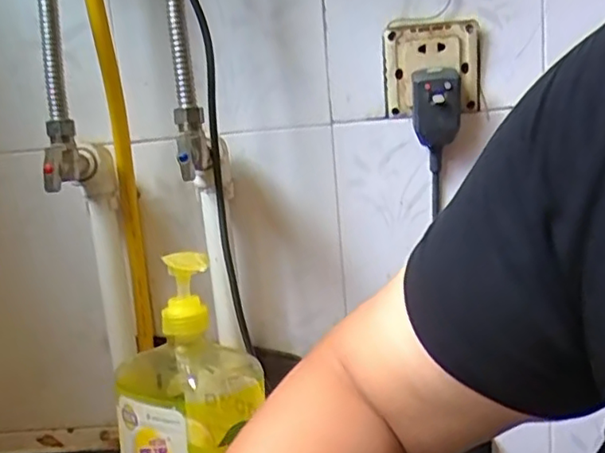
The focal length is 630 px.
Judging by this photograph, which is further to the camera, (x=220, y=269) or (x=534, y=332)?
(x=220, y=269)

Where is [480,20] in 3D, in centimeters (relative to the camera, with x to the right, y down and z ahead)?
(16.2, -18.8, 57.7)

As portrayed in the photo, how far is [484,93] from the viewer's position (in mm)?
591

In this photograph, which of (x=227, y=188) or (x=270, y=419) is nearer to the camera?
(x=270, y=419)

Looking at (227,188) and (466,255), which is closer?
(466,255)

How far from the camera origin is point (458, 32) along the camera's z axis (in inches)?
22.55

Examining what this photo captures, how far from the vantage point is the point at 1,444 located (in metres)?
0.699

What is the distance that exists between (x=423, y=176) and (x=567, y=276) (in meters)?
0.370

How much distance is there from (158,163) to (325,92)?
0.588ft

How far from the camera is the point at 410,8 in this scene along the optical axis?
579 mm

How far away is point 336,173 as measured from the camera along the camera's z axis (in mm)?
619

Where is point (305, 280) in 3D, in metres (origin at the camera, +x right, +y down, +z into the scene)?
(0.003, 0.056, 0.649)

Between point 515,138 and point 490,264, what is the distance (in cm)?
5.7

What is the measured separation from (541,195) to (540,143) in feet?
0.071

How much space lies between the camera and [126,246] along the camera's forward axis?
0.627 meters

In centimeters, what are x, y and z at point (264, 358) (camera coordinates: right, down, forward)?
(-3.8, 13.1, 62.9)

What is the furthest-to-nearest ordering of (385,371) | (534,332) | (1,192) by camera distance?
(1,192) > (385,371) > (534,332)

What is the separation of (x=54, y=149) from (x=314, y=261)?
0.273 m

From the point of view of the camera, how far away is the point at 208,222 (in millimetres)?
587

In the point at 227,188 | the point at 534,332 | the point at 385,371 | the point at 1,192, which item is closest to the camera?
the point at 534,332

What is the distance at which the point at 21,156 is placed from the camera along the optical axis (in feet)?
2.067

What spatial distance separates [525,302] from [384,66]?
369 millimetres

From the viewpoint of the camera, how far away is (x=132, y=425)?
477mm
